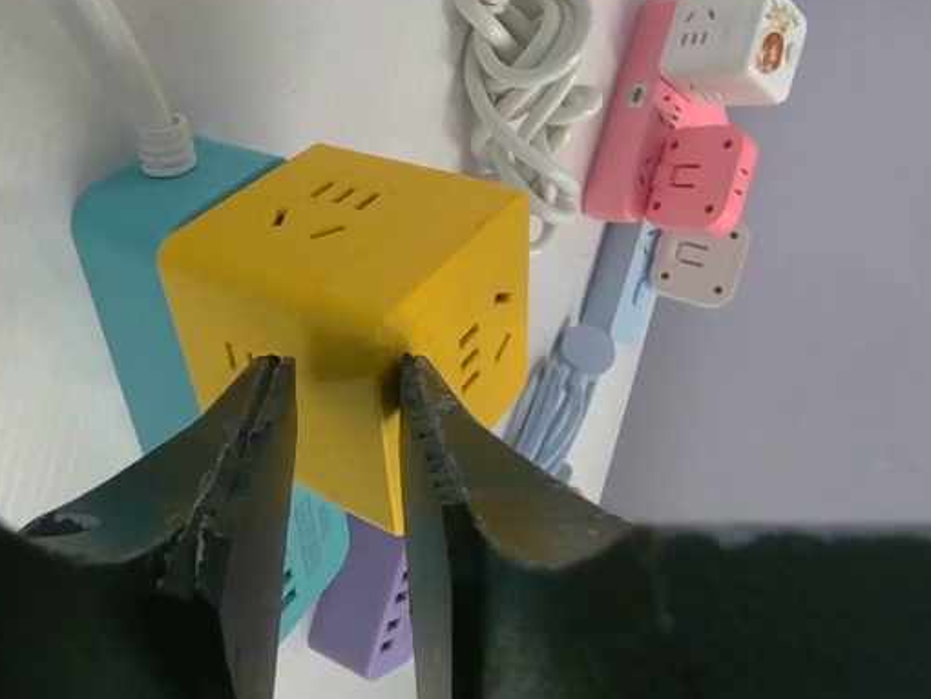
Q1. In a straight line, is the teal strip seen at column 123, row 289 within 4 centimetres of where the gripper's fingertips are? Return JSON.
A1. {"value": false}

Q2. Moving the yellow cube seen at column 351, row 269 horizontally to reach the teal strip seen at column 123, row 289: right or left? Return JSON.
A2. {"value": "left"}

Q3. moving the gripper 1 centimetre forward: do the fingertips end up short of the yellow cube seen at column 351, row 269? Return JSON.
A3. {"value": true}

